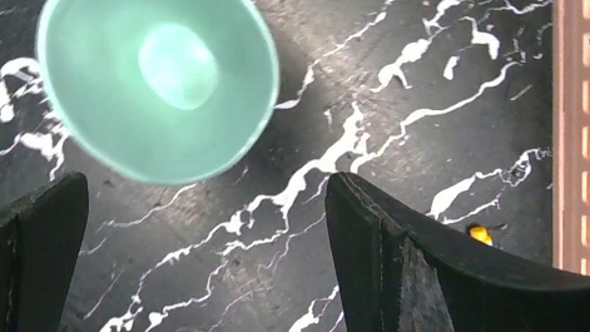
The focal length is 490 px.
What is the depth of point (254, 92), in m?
0.199
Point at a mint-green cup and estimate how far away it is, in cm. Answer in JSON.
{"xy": [155, 51], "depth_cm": 24.0}
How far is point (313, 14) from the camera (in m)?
0.239
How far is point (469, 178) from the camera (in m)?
0.244
